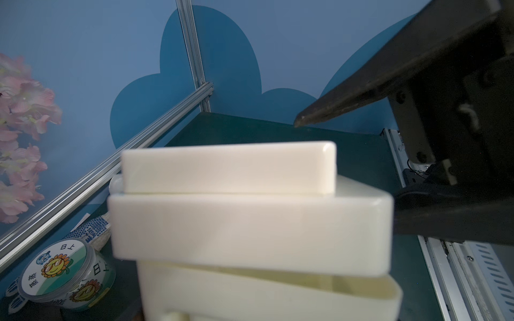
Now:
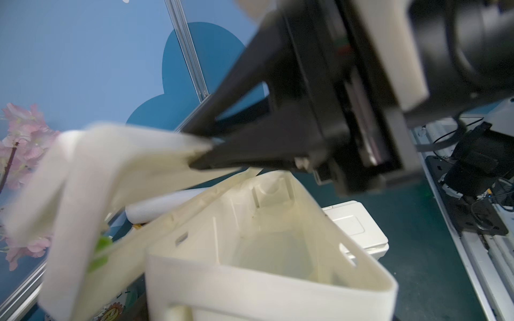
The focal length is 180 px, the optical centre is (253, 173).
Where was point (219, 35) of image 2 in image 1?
[223, 24]
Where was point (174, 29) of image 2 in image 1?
[177, 8]
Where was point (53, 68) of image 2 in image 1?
[42, 22]
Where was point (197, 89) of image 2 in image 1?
[194, 75]
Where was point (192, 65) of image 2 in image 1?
[192, 49]
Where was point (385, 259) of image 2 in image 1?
hidden
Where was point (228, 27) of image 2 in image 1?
[234, 17]
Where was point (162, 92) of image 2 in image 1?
[158, 71]
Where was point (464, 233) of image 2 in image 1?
[429, 238]
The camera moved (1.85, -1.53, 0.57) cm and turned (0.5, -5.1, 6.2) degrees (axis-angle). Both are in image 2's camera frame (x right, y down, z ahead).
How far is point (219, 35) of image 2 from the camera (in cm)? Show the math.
Same point in image 1: (223, 24)
Lens distortion: small, but non-square pixels can throw off triangulation
Depth ≈ 58.0 cm
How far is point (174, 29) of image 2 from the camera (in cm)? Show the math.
Same point in image 1: (177, 8)
Lens distortion: small, but non-square pixels can throw off triangulation
Depth ≈ 57.6 cm
